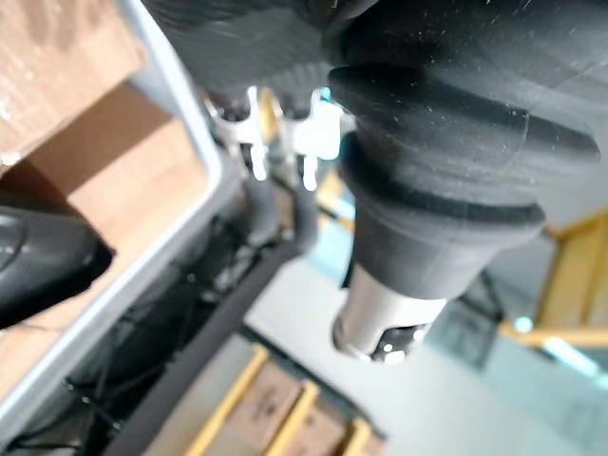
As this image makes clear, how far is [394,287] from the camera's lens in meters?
0.115

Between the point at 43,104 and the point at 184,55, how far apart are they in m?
0.172

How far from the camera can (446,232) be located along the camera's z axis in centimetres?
7.2

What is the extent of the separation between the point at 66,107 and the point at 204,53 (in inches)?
7.22

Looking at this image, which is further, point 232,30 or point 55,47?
point 55,47

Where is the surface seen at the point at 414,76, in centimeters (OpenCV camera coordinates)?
(2.0, -3.1, 5.6)

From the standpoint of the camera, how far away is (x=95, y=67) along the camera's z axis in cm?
20.1

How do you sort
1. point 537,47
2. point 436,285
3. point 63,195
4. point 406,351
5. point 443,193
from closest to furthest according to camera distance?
point 537,47, point 443,193, point 436,285, point 406,351, point 63,195

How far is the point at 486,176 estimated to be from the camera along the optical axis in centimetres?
6.3

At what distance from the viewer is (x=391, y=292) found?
0.118m

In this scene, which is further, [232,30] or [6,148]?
[6,148]

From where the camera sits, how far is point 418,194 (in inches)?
2.80

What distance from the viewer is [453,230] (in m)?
0.071

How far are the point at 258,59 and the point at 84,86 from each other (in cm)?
19.3

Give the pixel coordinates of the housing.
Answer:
(39, 266)

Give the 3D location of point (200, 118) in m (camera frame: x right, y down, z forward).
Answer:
(-0.128, -0.137, 0.330)

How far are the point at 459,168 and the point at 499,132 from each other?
10mm

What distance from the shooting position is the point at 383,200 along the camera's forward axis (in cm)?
7.3
